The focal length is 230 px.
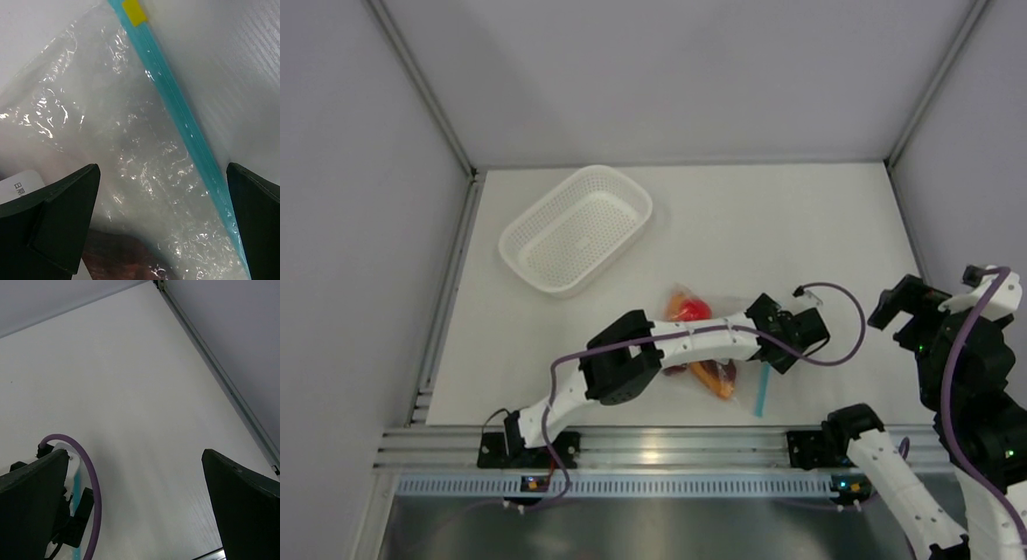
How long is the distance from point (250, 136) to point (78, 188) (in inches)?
4.03

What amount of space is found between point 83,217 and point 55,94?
95mm

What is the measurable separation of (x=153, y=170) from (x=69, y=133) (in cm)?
7.0

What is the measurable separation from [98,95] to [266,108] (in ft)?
0.355

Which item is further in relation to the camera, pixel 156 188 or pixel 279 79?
pixel 156 188

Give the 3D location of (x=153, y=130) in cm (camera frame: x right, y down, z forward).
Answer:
(0.9, -0.6, 15.4)

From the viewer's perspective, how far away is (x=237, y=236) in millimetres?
156

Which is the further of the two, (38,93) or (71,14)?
(38,93)

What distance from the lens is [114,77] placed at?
0.501 feet

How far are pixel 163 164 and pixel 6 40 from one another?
0.475ft

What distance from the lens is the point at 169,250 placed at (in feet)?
0.590

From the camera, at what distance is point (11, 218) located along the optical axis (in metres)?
0.069

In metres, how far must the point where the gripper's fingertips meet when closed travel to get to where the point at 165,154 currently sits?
0.012

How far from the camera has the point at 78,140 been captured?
0.583 feet

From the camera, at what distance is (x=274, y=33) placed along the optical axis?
11.4 cm

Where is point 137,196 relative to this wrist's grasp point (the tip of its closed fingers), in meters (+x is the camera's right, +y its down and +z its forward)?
(-0.017, 0.024, 0.026)

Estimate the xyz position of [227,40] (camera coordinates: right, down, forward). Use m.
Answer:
(0.049, -0.056, 0.123)

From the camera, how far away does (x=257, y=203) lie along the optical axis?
97 millimetres

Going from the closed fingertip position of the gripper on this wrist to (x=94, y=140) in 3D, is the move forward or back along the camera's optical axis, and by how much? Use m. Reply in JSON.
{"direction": "forward", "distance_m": 0.024}

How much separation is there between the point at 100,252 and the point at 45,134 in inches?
3.99

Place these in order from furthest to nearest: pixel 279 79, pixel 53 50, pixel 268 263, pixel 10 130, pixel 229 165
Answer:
pixel 10 130 → pixel 53 50 → pixel 229 165 → pixel 279 79 → pixel 268 263

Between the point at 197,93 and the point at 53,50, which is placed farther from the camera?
the point at 53,50

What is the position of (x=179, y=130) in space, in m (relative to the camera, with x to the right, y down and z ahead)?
(0.026, -0.006, 0.148)

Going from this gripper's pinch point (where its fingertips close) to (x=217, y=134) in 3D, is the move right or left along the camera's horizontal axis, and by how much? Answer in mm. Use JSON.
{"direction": "right", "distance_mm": 34}

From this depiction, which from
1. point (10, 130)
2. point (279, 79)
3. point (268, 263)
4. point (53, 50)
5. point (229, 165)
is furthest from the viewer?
point (10, 130)

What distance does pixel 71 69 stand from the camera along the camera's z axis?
0.531 ft

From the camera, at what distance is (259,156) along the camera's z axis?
135 millimetres
